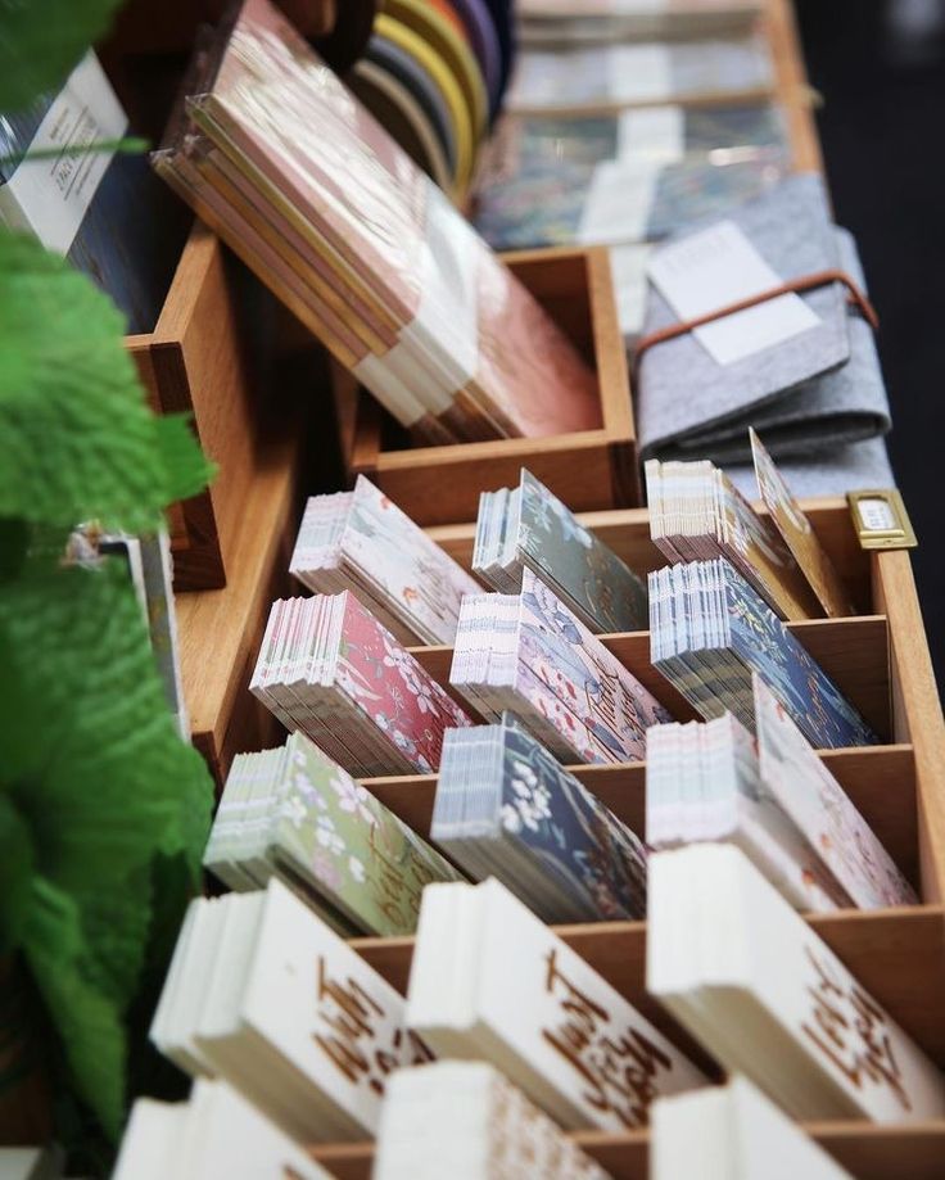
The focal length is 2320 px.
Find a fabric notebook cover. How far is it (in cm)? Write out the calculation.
Pixel: (768, 369)
Endpoints: (663, 456), (824, 189)
Size in pixels = √((824 - 663)² + (456 - 189)²) = 312 px
True size ≈ 14.1 cm
Distance from the camera = focal length · true size / size in pixels = 2320 · 14.1 / 312 = 104.8 cm
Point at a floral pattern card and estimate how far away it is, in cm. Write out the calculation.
Pixel: (325, 844)
Endpoints: (225, 787), (417, 895)
Size in pixels = √((417 - 225)² + (895 - 787)²) = 220 px
True size ≈ 7.5 cm
Distance from the camera = focal length · true size / size in pixels = 2320 · 7.5 / 220 = 79.1 cm
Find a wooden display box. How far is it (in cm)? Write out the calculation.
Pixel: (209, 394)
Endpoints: (197, 225), (212, 587)
Size in pixels = √((212 - 197)² + (587 - 225)²) = 362 px
True size ≈ 14.3 cm
Distance from the camera = focal length · true size / size in pixels = 2320 · 14.3 / 362 = 91.6 cm
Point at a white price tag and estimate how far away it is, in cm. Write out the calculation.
Pixel: (724, 284)
Endpoints: (665, 247), (788, 339)
Size in pixels = √((788 - 665)² + (339 - 247)²) = 154 px
True size ≈ 7.3 cm
Distance from the camera = focal length · true size / size in pixels = 2320 · 7.3 / 154 = 110.0 cm
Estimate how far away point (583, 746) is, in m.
0.827
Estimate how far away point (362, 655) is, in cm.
83.7
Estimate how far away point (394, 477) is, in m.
0.971
